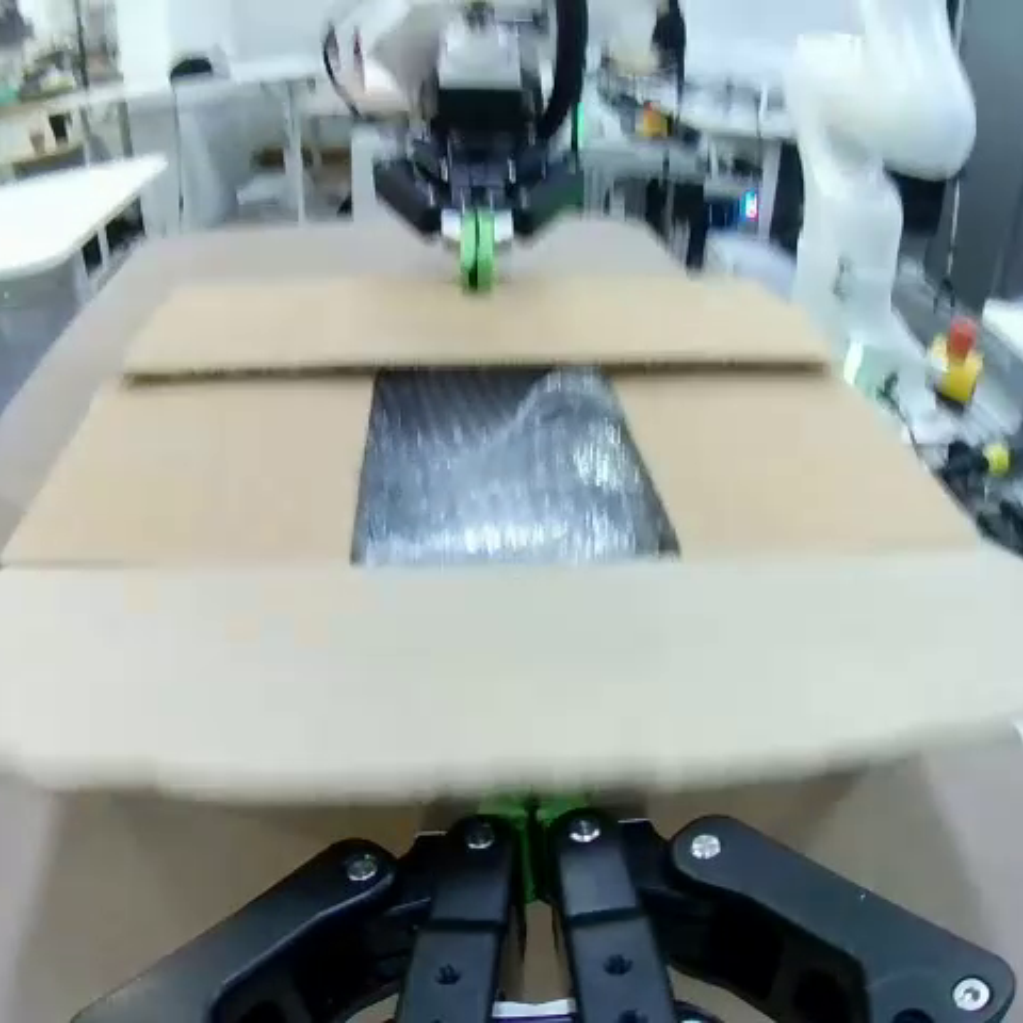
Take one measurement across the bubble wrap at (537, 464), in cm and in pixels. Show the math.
Real size: about 10.4 cm
Opposite edges: (363, 468), (642, 462)
Size in the image = sqrt((642 - 363)^2 + (468 - 462)^2) = 279 px
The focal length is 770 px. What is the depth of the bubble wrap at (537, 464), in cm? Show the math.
Distance from the camera = focal length * real size / size in the image = 770 * 10.4 / 279 = 28.7 cm
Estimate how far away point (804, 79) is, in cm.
64.6
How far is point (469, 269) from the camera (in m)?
0.394
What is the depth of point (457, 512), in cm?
26.6
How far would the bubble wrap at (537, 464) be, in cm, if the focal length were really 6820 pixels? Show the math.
Distance from the camera = focal length * real size / size in the image = 6820 * 10.4 / 279 = 254.2 cm
